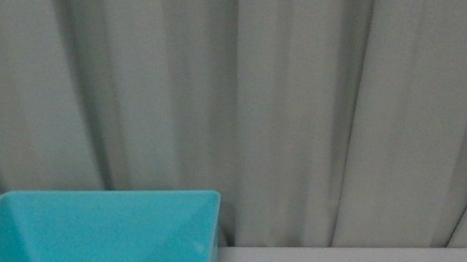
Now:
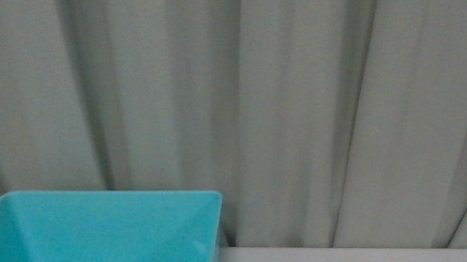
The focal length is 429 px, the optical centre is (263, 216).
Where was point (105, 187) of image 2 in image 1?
[103, 187]
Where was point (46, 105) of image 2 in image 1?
[44, 105]
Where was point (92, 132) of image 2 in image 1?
[90, 131]
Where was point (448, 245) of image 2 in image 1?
[447, 244]
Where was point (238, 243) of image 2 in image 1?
[236, 242]
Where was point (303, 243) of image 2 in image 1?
[302, 242]
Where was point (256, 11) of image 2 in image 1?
[253, 10]
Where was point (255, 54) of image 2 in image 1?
[253, 53]
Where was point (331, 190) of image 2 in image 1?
[330, 190]
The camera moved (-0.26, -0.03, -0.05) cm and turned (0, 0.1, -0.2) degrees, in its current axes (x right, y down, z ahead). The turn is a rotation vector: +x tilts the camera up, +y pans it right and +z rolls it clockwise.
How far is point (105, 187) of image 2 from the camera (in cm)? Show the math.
Same point in image 1: (103, 187)
Lens distortion: small
Without the rotation = (103, 187) rotated by (0, -0.1, 0.2) degrees = (102, 186)
Shift in x = 102 - 105 = -3 px, too small to triangulate
Depth: about 49.3 cm
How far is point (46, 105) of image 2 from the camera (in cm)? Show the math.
Same point in image 1: (44, 105)
Lens distortion: small
Without the rotation = (44, 105) rotated by (0, -0.1, 0.2) degrees = (43, 104)
Shift in x = 43 - 46 = -3 px, too small to triangulate
Depth: about 42.8 cm
